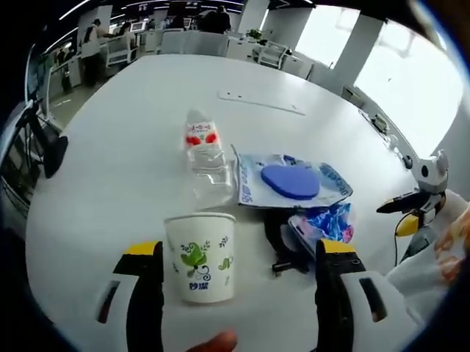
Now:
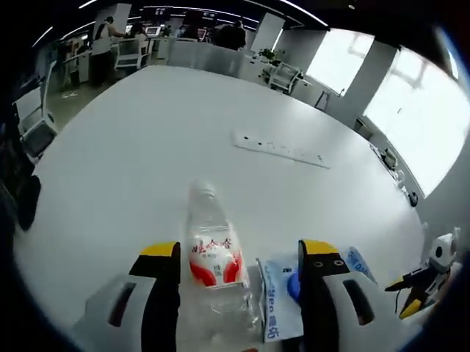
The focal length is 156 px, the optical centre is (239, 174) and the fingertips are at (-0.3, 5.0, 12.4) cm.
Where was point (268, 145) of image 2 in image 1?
[247, 97]
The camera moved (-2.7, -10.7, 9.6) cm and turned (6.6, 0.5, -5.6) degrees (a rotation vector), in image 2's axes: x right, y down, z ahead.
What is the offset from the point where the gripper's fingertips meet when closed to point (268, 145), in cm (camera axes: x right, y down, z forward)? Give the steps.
Same point in image 1: (247, 97)
Lens distortion: too large to triangulate
Estimated depth: about 35.1 cm
Right of the camera: about 6.7 cm
Down from the camera: about -6.7 cm
From the fingertips = (right, down, depth) - fingertips = (6.7, -6.7, 35.1) - (-0.3, 5.0, 12.4) = (7.0, -11.7, 22.7) cm
Between the fingers? no
